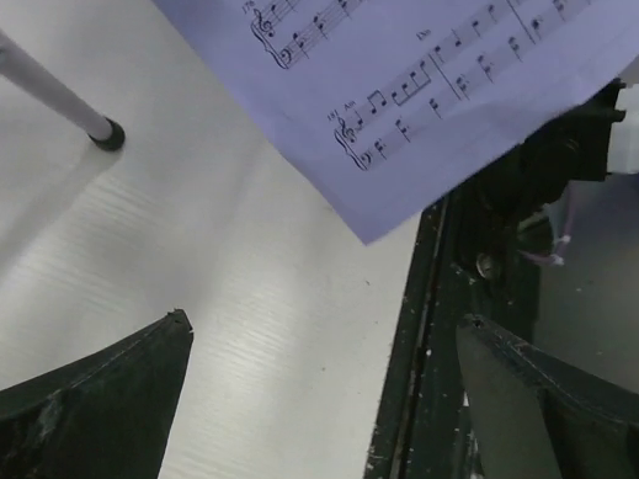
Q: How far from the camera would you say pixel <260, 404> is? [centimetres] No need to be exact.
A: 31
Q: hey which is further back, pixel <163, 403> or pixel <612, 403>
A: pixel <163, 403>
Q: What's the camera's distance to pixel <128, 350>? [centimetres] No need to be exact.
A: 11
